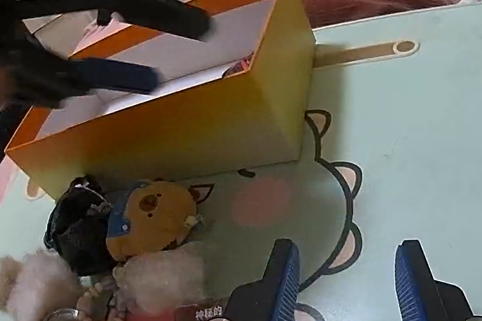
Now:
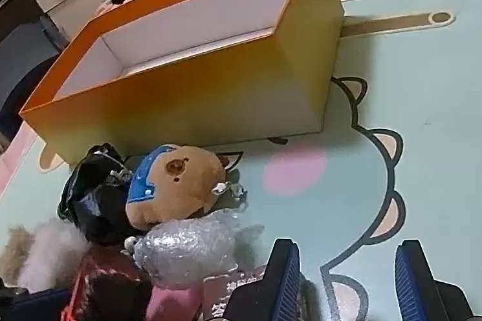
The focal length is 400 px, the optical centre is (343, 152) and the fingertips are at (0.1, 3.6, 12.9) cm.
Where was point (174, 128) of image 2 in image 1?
[148, 164]
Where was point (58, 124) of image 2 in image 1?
[40, 161]
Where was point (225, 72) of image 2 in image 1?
[203, 105]
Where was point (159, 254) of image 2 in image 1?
[136, 284]
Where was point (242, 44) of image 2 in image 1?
[222, 79]
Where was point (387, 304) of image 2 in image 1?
out of view
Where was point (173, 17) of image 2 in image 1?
[152, 50]
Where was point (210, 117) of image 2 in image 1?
[186, 151]
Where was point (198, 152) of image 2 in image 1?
[171, 187]
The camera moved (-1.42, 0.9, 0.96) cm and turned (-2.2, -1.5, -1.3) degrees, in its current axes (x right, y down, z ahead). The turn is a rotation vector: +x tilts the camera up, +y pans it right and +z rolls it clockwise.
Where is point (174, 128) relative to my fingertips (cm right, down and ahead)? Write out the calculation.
Match in image 1: (148, 164)
Lens distortion: too large to triangulate
Estimated depth ~ 22.0 cm
Right of the camera ~ -9.9 cm
Down from the camera ~ -1.4 cm
Offset = (right, down, depth) - fingertips = (-9.9, -1.4, 22.0) - (0.1, 3.6, 12.9) = (-10.0, -5.0, 9.1) cm
Between the fingers? no
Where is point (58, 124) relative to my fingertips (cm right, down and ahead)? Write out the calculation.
Match in image 1: (40, 161)
Lens distortion: too large to triangulate
Estimated depth ~ 23.1 cm
Right of the camera ~ -20.3 cm
Down from the camera ~ -2.0 cm
Offset = (right, down, depth) - fingertips = (-20.3, -2.0, 23.1) - (0.1, 3.6, 12.9) = (-20.4, -5.6, 10.2) cm
Between the fingers? no
